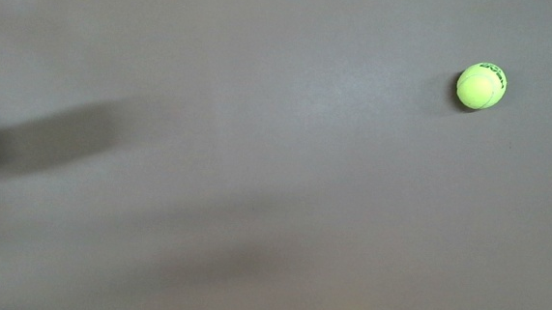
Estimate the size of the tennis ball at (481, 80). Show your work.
True span ≈ 6.5 cm
Edges: (481, 63), (481, 108)
Span in pixels = 108 - 63 = 45 px
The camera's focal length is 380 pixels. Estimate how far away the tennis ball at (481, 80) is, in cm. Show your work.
Distance = focal length * true span / span in pixels = 380 * 6.5 / 45 = 54.9 cm
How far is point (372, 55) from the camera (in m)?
0.587
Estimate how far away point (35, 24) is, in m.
0.588
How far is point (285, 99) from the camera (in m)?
0.601
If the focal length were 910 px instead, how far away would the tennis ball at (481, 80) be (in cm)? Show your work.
Distance = focal length * true span / span in pixels = 910 * 6.5 / 45 = 131.4 cm
